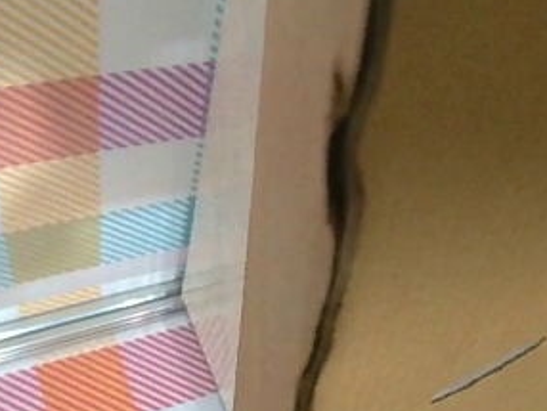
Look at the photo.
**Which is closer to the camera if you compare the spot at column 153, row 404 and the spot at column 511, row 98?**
For the spot at column 153, row 404 versus the spot at column 511, row 98, closer to the camera is the spot at column 511, row 98.

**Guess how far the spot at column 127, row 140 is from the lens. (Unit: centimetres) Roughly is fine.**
In this image, the depth of the spot at column 127, row 140 is roughly 63 cm.

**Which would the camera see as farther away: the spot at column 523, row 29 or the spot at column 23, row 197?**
Of the spot at column 523, row 29 and the spot at column 23, row 197, the more remote from the camera is the spot at column 23, row 197.

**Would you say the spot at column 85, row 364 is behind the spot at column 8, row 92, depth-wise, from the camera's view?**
Yes

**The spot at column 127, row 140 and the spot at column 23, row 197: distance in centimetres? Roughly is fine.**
The 3D distance between the spot at column 127, row 140 and the spot at column 23, row 197 comes to 10 cm.

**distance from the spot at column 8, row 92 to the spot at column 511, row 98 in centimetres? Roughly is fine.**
A string stretched from the spot at column 8, row 92 to the spot at column 511, row 98 would measure 45 cm.

